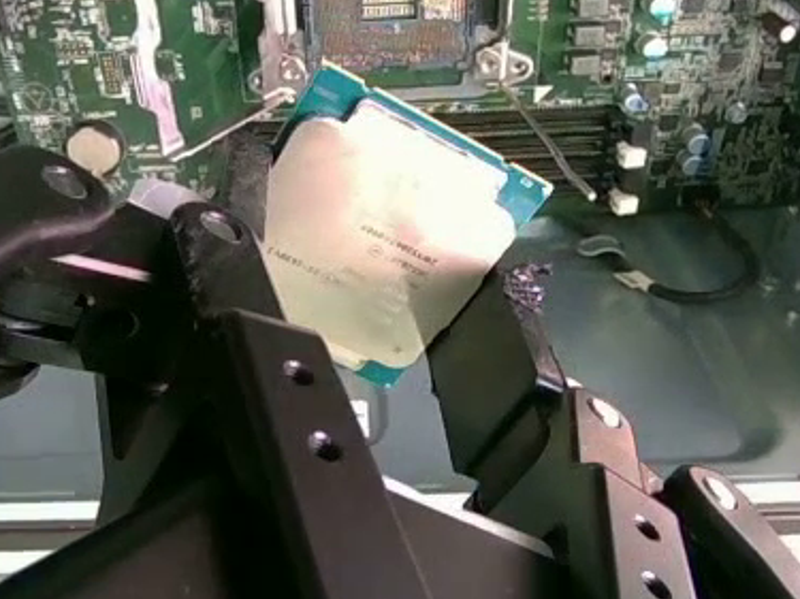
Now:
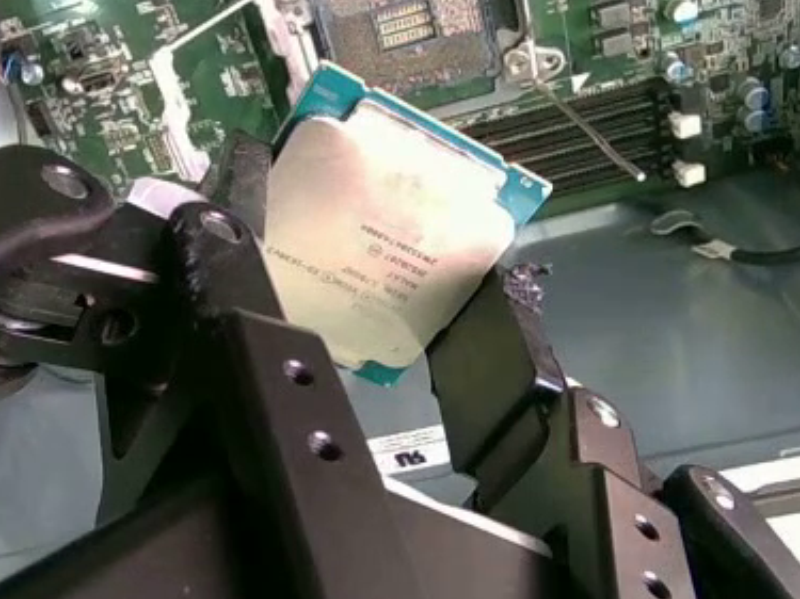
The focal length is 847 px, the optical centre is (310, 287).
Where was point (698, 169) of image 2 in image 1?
[632, 200]
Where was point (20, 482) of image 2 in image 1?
out of view
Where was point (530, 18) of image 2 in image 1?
[510, 20]
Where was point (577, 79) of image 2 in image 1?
[539, 90]
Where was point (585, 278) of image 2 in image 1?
hidden
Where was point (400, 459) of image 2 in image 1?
hidden
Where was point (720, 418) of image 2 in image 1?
hidden
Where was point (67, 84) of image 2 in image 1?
out of view
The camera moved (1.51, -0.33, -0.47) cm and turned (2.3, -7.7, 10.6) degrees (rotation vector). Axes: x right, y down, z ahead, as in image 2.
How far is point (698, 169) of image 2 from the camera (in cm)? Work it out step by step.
In image 1: (632, 200)
Lens distortion: small
Corrected for the turn = (632, 200) rotated by (-2.3, 7.7, -10.6) degrees = (747, 158)
Shift in x = 747 - 698 = 49 px
Pixels from centre = 747 - 310 = 437 px
Depth = (focal length × move right - pixels from centre × move ahead) / shift = (847 × 1.51 - 437 × (-0.47)) / 49 = (1278.97 - (-205.39)) / 49 = 1484.36 / 49 = 30.3 cm
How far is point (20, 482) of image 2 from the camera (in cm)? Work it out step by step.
In image 1: out of view, so can't triangulate
Depth ≈ 29.5 cm
